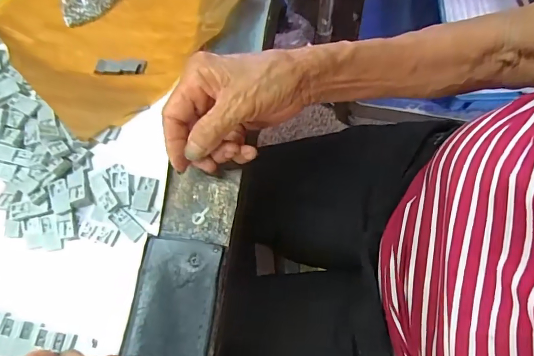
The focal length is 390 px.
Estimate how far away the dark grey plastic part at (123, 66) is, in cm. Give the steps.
Edges: (94, 67), (146, 67)
Physical size ≈ 4.6 cm
Apparent size = 146 - 94 = 52 px
Depth = focal length · physical size / apparent size = 390 · 4.6 / 52 = 34.5 cm
